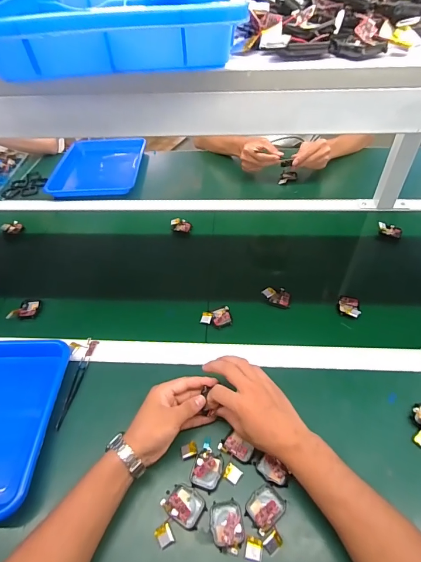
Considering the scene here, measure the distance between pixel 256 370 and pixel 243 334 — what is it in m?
0.140

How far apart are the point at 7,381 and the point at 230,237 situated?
0.911 m

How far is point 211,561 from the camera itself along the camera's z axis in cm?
38.7

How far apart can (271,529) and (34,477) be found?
30.2cm

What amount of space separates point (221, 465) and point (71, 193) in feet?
2.556

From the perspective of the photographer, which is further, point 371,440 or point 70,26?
point 371,440

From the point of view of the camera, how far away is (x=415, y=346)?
21.90 inches

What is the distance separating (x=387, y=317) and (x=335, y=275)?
0.615m

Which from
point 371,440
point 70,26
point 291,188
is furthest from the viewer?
point 291,188

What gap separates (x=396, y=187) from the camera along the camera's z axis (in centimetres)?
76.8

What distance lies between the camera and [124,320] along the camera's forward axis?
619 mm

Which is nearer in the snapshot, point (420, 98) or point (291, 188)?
point (420, 98)

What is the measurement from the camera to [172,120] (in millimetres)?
314

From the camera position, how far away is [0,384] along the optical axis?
20.81 inches

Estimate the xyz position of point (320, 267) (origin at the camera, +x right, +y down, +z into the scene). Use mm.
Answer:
(392, -47, 1201)

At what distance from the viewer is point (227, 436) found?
0.467 m

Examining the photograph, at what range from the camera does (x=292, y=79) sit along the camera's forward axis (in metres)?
0.289

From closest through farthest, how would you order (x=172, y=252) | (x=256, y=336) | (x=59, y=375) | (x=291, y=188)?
(x=59, y=375) < (x=256, y=336) < (x=172, y=252) < (x=291, y=188)

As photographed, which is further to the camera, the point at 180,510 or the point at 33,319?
the point at 33,319

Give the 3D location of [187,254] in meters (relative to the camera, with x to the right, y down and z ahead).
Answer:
(-0.055, -0.062, 0.803)

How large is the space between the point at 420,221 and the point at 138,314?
692 mm

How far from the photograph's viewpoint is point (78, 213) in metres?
0.947

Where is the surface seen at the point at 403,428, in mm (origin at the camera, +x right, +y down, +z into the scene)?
(269, 206, 469)
